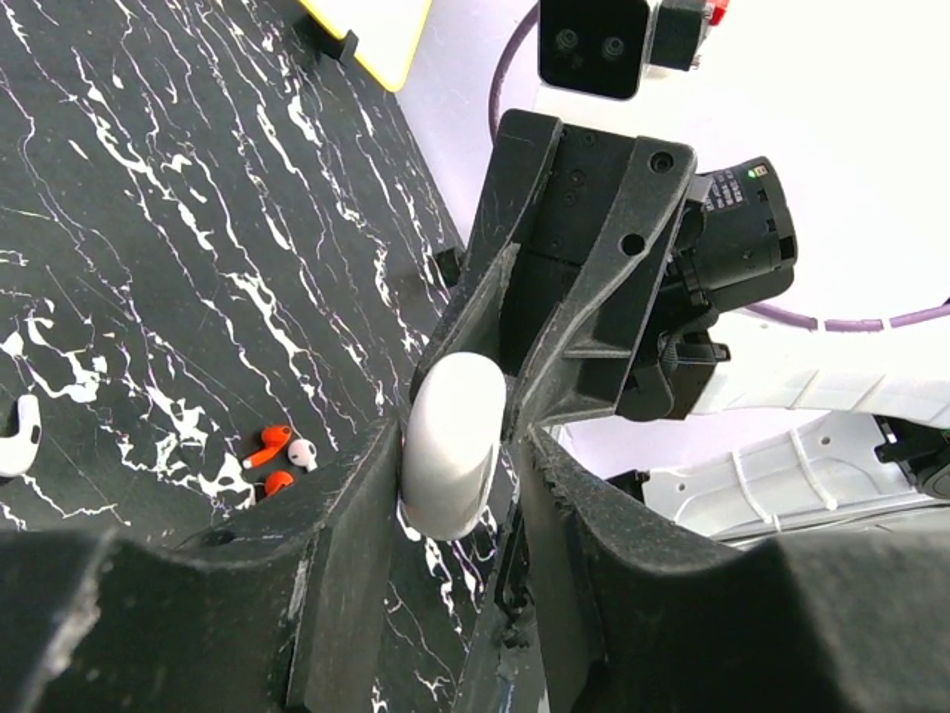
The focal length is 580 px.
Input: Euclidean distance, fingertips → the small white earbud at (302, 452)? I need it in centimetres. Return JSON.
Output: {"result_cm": 21.7}
